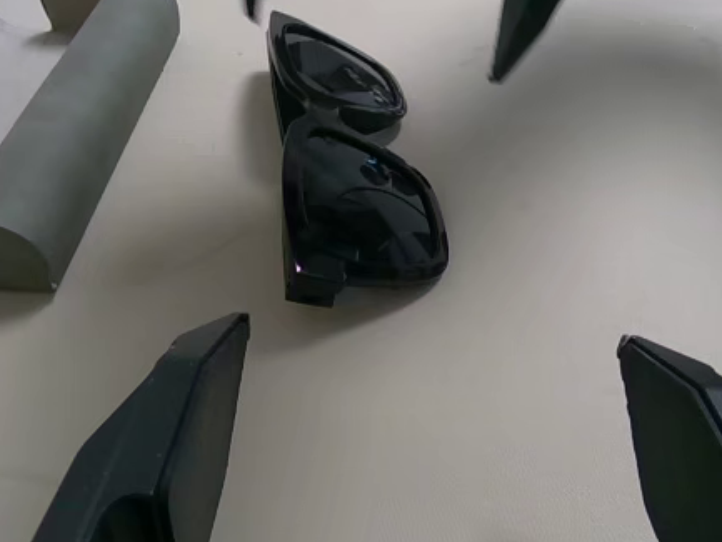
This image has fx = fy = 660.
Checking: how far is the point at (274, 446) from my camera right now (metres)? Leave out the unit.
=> 0.162
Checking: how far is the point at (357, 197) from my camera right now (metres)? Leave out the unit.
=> 0.200
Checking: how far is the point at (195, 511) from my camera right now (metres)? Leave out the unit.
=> 0.092
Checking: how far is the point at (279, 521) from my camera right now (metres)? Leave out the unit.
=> 0.149
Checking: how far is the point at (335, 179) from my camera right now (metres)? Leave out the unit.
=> 0.202
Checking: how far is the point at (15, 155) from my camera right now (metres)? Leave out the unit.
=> 0.196
